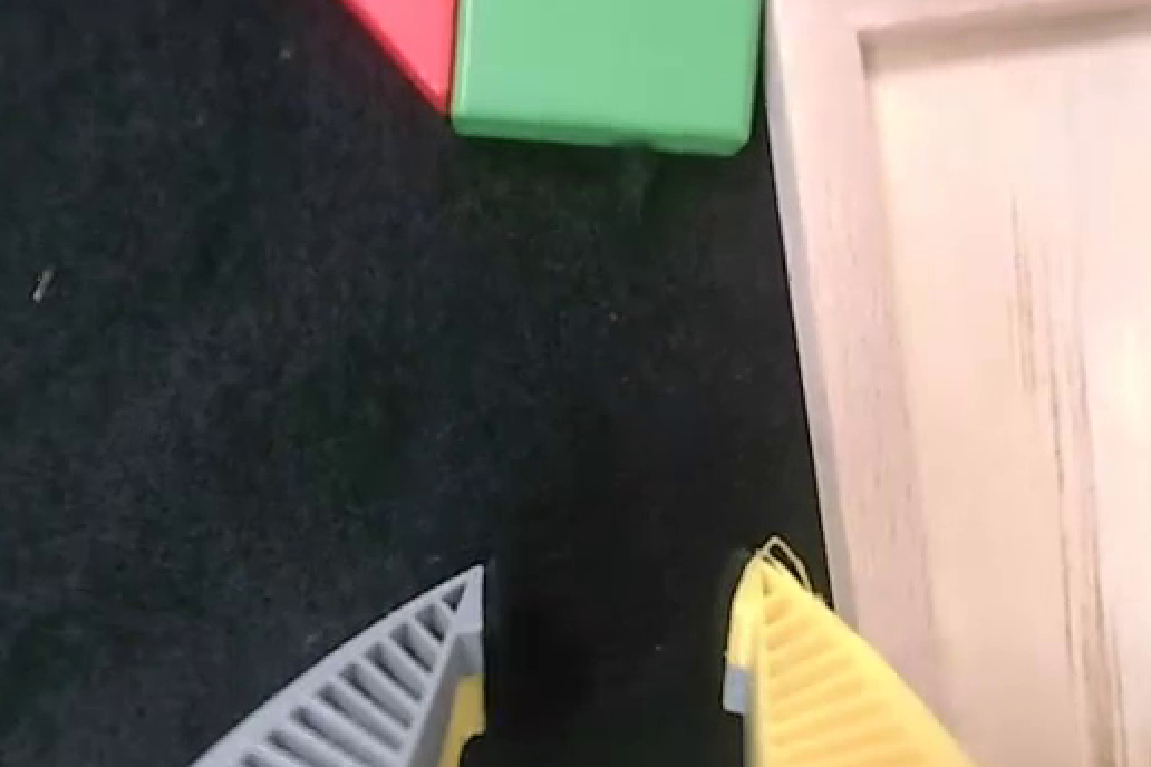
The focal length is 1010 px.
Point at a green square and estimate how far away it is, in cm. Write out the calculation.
Pixel: (603, 34)
Opposite edges: (460, 22), (756, 40)
Span in the image = √((756 - 460)² + (40 - 22)²) = 297 px
Actual span ≈ 3.4 cm
Depth = focal length · actual span / span in the image = 1010 · 3.4 / 297 = 11.6 cm
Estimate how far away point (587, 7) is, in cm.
11.5
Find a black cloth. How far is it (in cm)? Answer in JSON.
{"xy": [242, 353], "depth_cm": 12.4}
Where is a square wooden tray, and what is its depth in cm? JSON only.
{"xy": [1029, 119], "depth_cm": 12.6}
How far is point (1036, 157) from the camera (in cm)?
12.6
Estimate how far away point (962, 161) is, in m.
0.126
